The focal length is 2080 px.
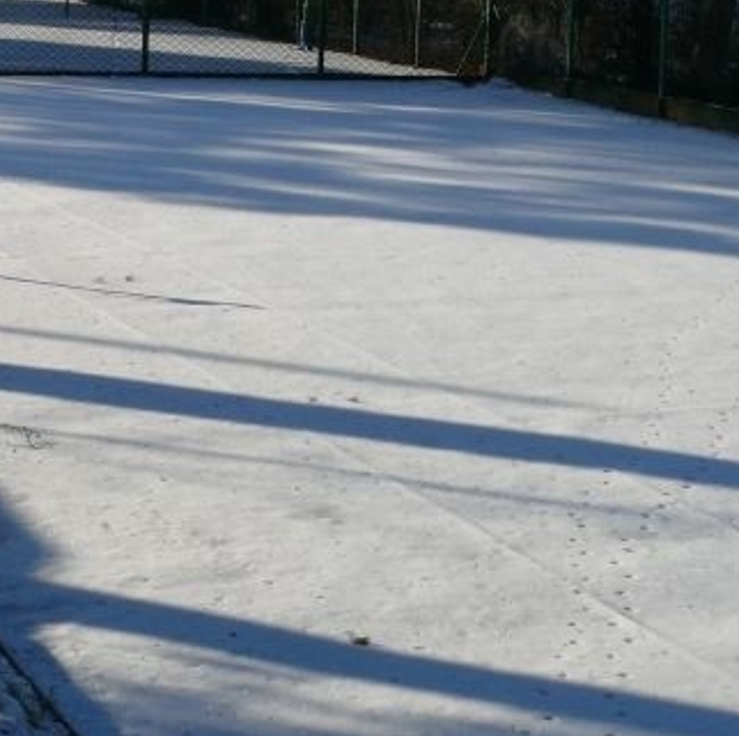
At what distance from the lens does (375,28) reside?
101 feet

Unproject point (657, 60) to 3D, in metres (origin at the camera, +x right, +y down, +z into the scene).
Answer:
(3.47, -3.71, 25.18)

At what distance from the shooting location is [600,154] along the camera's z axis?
64.7ft

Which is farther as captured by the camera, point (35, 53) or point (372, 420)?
point (35, 53)

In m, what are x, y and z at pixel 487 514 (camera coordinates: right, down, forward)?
(0.44, 0.55, 7.84)

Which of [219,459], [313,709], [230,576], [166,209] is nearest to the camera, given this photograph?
[313,709]

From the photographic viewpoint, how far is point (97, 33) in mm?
34986

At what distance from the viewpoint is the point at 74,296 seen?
38.6 feet

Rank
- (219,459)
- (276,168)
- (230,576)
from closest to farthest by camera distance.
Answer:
1. (230,576)
2. (219,459)
3. (276,168)

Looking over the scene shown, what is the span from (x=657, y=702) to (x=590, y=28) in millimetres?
21066

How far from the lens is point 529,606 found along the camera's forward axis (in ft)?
22.4

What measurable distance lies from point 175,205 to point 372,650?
9.28 metres

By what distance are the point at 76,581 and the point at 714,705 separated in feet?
7.16

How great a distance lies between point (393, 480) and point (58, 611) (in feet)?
6.55

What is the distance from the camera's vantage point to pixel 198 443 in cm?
870

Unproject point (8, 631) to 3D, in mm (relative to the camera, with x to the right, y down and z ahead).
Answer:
(-1118, 817, 6423)

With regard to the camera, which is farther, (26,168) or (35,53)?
(35,53)

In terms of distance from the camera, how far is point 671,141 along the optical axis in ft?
70.7

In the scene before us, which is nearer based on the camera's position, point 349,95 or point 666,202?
point 666,202

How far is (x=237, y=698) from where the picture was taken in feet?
19.5

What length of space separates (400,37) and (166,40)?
14.8 ft

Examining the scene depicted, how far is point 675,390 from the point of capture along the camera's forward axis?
9.89 metres

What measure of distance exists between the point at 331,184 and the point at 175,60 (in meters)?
12.8
